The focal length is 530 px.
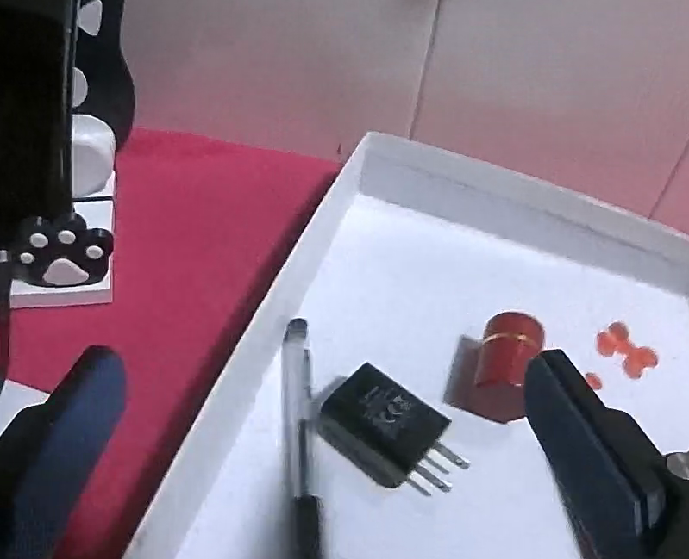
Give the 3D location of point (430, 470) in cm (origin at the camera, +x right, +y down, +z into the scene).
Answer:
(3.4, 7.7, 20.1)

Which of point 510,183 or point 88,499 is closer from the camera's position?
point 88,499

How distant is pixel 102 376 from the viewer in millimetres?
102

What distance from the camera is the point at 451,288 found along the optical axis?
0.895 ft

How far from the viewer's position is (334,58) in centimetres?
28.4

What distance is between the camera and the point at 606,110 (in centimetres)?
29.3

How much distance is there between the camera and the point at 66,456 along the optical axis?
8.3 cm

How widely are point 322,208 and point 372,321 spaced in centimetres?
5.8

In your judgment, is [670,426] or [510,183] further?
[510,183]

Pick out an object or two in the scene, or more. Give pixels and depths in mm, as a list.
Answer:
- phone (9,68): 190 mm
- cat-shaped stand (21,257): 197 mm
- white tray (513,189): 288 mm
- pink cloth (211,206): 287 mm
- black charger plug (388,421): 190 mm
- pen (302,481): 187 mm

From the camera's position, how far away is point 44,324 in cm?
21.5

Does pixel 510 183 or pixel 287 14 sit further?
pixel 510 183

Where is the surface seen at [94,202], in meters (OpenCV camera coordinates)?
(-0.133, -0.039, 0.260)

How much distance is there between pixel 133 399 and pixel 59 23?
0.168m

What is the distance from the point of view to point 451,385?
23.1cm

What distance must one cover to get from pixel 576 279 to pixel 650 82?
0.133 metres

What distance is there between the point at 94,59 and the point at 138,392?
0.535ft

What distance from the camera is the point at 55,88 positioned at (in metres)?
0.198
